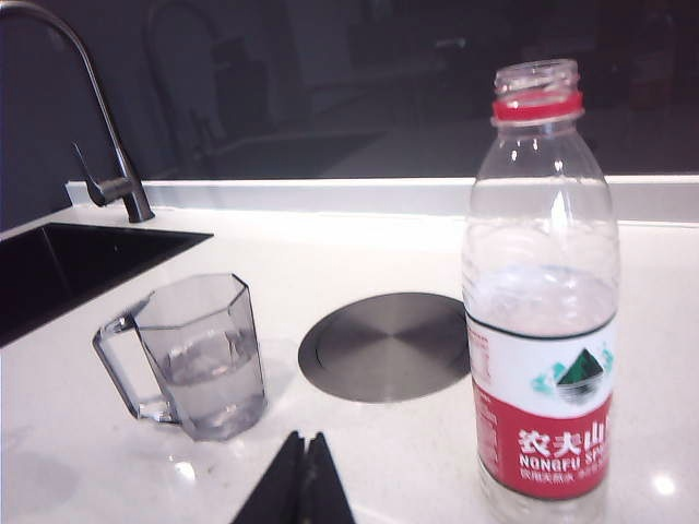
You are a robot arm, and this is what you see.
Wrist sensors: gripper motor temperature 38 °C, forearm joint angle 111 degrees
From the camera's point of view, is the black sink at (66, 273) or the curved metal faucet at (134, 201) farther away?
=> the curved metal faucet
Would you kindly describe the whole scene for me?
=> A clear mug with some liquid in it and an open plastic bottle stand on a pale countertop, with a round metal disc set into the surface between them. A dark sink and a tall faucet are on the left, and a dark glossy wall is behind. The tips of a black gripper show at the bottom edge.
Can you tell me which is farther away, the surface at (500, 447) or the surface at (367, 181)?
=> the surface at (367, 181)
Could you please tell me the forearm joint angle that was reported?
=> 111 degrees
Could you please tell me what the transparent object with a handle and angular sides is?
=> It is a clear mug with some liquid in it.
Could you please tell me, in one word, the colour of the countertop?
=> White
